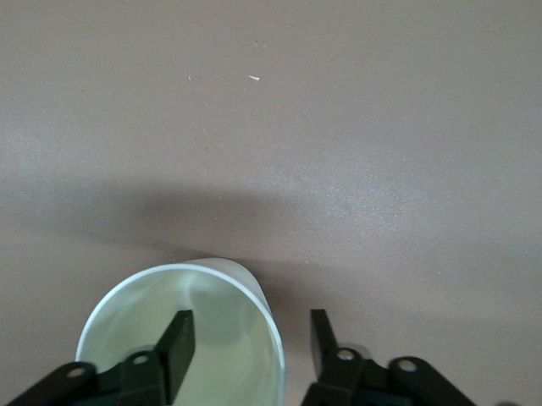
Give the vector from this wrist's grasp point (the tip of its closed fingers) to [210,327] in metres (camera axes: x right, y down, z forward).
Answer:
(-0.025, 0.011, 0.024)

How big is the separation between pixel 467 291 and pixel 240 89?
7.18 inches

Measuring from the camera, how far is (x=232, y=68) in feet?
0.641

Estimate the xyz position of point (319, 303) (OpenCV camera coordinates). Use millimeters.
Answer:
(28, 59, 194)

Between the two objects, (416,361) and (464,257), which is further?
(464,257)

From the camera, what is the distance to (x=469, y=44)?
197 millimetres

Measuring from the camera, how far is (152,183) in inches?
7.65

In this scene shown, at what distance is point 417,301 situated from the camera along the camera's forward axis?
0.640ft

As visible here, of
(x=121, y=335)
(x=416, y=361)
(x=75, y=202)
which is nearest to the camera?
(x=416, y=361)

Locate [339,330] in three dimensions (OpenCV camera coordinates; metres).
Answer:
(0.039, 0.075, 0.194)

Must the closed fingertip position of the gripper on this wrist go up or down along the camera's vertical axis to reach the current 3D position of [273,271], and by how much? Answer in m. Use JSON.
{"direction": "up", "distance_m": 0.020}

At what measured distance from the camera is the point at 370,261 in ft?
0.640

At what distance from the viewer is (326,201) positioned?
195 mm

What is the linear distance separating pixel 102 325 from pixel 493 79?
0.808 feet

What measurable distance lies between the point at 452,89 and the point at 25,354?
0.300 meters

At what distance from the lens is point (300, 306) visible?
19.4 cm

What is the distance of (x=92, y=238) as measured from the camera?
19.4cm

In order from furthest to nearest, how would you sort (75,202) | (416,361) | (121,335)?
(75,202)
(121,335)
(416,361)

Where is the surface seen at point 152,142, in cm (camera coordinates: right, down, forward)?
(-7.2, -3.7, 19.5)

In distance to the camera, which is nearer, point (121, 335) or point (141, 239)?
point (121, 335)

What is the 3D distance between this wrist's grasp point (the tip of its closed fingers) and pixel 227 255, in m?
0.045

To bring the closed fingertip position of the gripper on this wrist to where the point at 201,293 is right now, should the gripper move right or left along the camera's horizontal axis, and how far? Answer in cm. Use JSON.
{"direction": "left", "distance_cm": 3.0}

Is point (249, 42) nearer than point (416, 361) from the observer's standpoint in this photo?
No

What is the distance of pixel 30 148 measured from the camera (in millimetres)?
194

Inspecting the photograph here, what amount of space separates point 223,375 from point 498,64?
0.792 ft

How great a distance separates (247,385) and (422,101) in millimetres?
188

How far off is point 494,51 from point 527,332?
17.1cm
